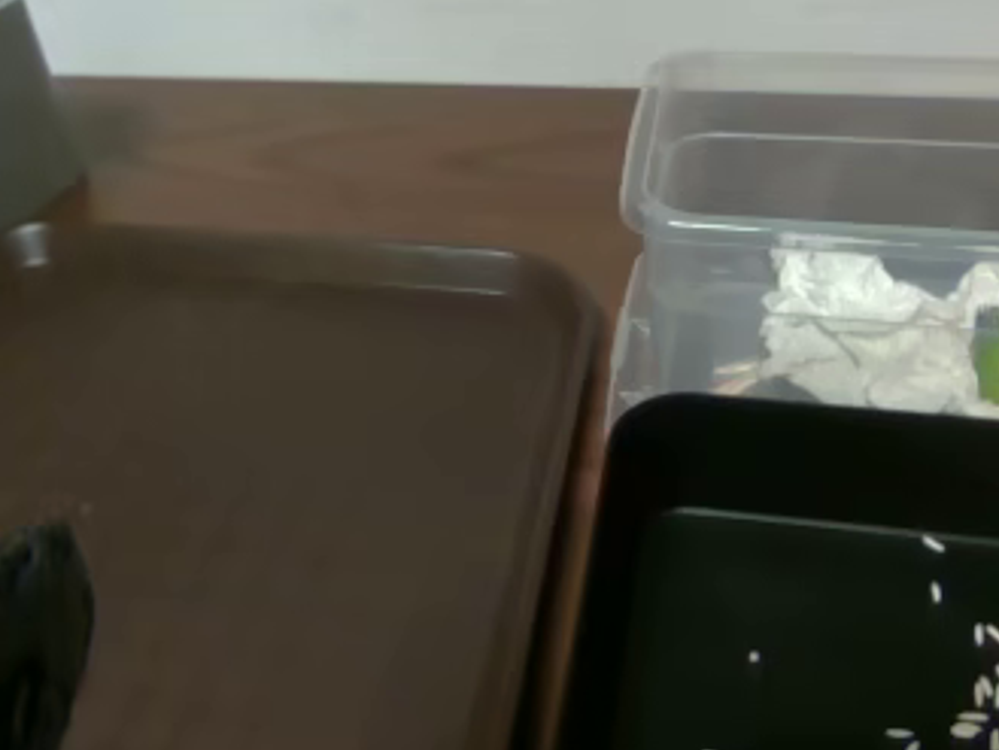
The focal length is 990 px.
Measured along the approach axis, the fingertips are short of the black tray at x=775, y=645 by 0.133 meters.
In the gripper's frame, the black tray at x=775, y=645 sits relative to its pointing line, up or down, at 0.147 meters down.
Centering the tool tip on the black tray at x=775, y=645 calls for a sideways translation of 0.062 meters right.
